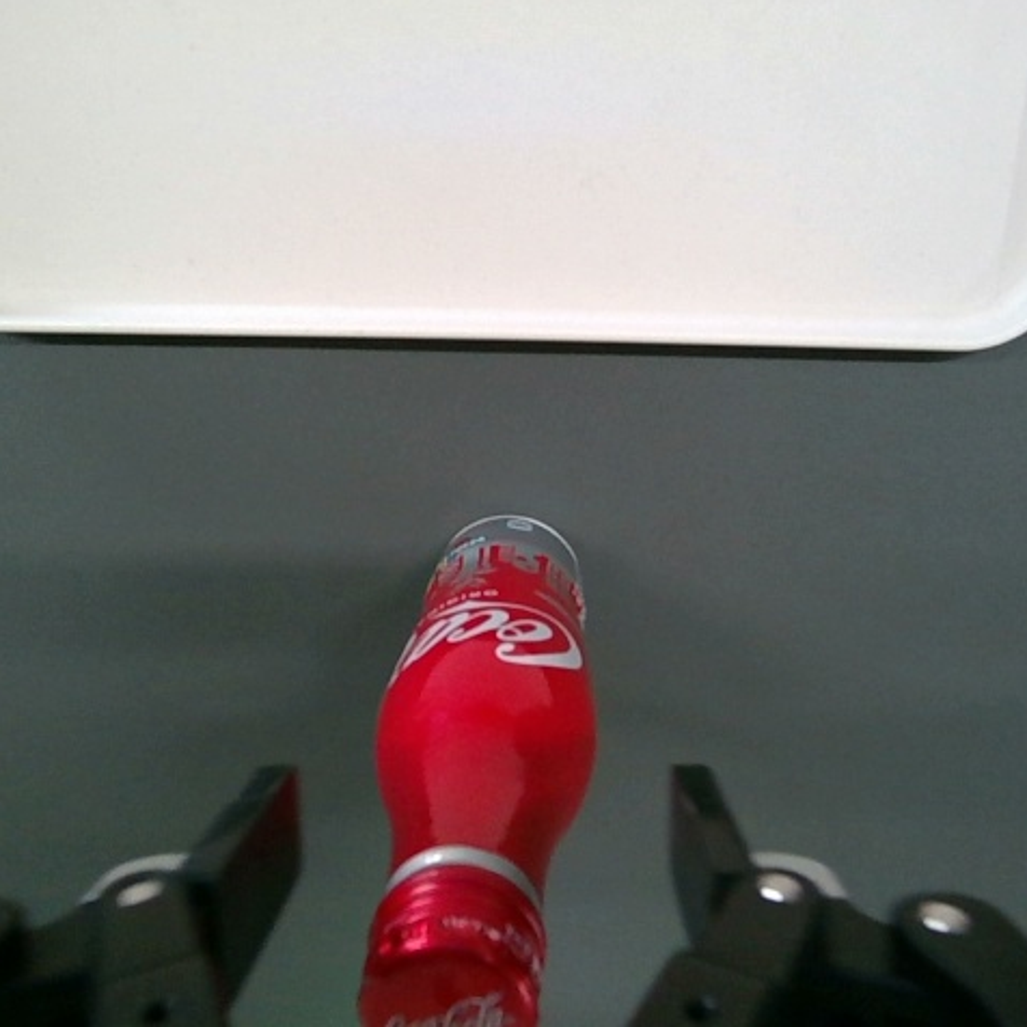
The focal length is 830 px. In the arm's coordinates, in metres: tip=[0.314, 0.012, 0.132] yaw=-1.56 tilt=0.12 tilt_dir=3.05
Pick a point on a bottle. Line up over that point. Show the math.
Bottle: at (484, 801)
Going straight down, the gripper lands at: (473, 796)
Gap right in the image ≈ 0.003 m
Gap up in the image ≈ 0.004 m
Image right, in the arm's axes = (cos(yaw), sin(yaw)) = (cos(-1.56), sin(-1.56)) = (0.011, -1.000)
Image up, in the arm's axes = (-sin(yaw), cos(yaw)) = (1.000, 0.011)
Move = gap right · image right + gap up · image up = 0.003 · (0.011, -1.000) + 0.004 · (1.000, 0.011) = (0.004, -0.003) m
New position = tip + move = (0.314, 0.012) + (0.004, -0.003) = (0.318, 0.009) m
Length of the move = √(0.004² + (-0.003)²) = 0.005 m
Lined up already (within 0.02 m)? 0.005 < 0.02, so yes
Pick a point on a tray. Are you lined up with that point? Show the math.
Tray: at (475, 324)
Going straight down, the gripper lands at: (473, 796)
Gap right in the image ≈ -0.007 m
Gap up in the image ≈ 0.082 m
Image right, in the arm's axes = (cos(yaw), sin(yaw)) = (cos(-1.56), sin(-1.56)) = (0.011, -1.000)
Image up, in the arm's axes = (-sin(yaw), cos(yaw)) = (1.000, 0.011)
Move = gap right · image right + gap up · image up = -0.007 · (0.011, -1.000) + 0.082 · (1.000, 0.011) = (0.082, 0.008) m
New position = tip + move = (0.314, 0.012) + (0.082, 0.008) = (0.396, 0.020) m
Length of the move = √(0.082² + 0.008²) = 0.082 m
Lined up (within 0.02 m)? 0.082 ≥ 0.02, so no
